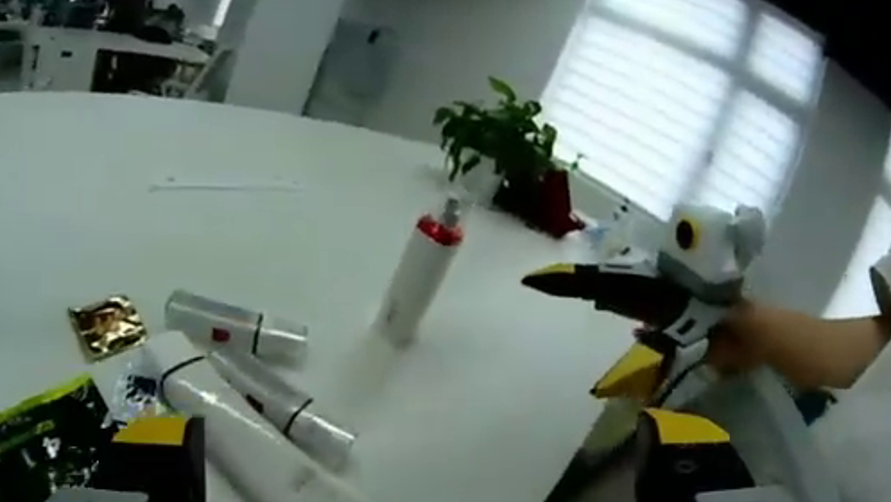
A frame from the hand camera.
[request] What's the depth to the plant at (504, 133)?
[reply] Its depth is about 99.5 centimetres.
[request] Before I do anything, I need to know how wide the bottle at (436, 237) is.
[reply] About 4.4 centimetres.
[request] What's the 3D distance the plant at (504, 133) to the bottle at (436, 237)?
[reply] Approximately 75.0 centimetres.
